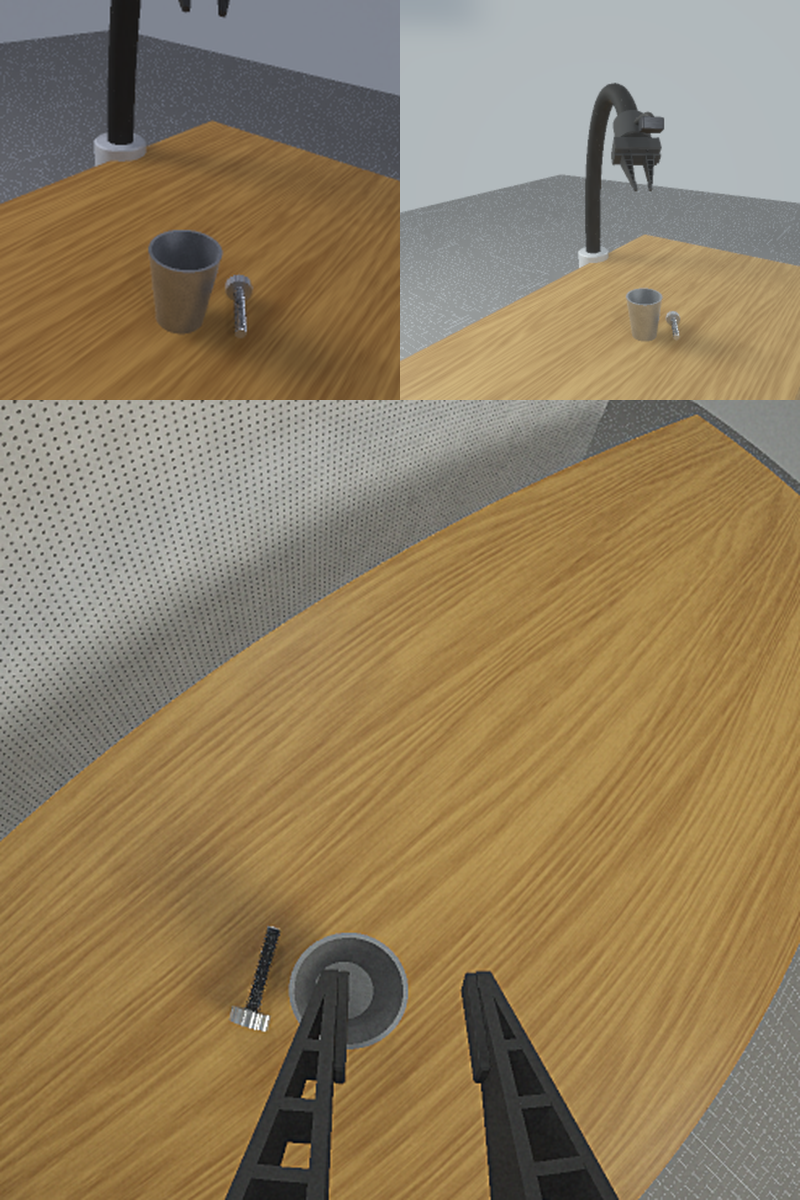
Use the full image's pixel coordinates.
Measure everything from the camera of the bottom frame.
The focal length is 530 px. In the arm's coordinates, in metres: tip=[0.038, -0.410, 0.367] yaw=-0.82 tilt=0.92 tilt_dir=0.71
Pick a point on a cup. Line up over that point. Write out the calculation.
Cup: pixel (368, 983)
Spot straight below the gripper: (345, 987)
Offset right in the picture ≈ 0.017 m
Offset up in the picture ≈ 0.003 m
Picture right, in the arm's axes = (cos(yaw), sin(yaw)) = (cos(-0.82), sin(-0.82)) = (0.682, -0.731)
Picture up, in the arm's axes = (-sin(yaw), cos(yaw)) = (0.731, 0.682)
Move = offset right × picture right + offset up × picture up = 0.017 × (0.682, -0.731) + 0.003 × (0.731, 0.682) = (0.014, -0.010) m
New position = tip + move = (0.038, -0.410) + (0.014, -0.010) = (0.052, -0.420) m
Length of the move = √(0.014² + (-0.010)²) = 0.017 m
Already lined up (within 0.02 m)? 0.017 < 0.02, so yes
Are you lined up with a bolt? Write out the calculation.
Bolt: pixel (258, 987)
Spot straight below the gripper: (345, 987)
Offset right in the picture ≈ -0.063 m
Offset up in the picture ≈ -0.004 m
Picture right, in the arm's axes = (cos(yaw), sin(yaw)) = (cos(-0.82), sin(-0.82)) = (0.682, -0.731)
Picture up, in the arm's axes = (-sin(yaw), cos(yaw)) = (0.731, 0.682)
Move = offset right × picture right + offset up × picture up = -0.063 × (0.682, -0.731) + (-0.004) × (0.731, 0.682) = (-0.046, 0.043) m
New position = tip + move = (0.038, -0.410) + (-0.046, 0.043) = (-0.008, -0.367) m
Length of the move = √((-0.046)² + 0.043²) = 0.063 m
Lined up (within 0.02 m)? 0.063 ≥ 0.02, so no
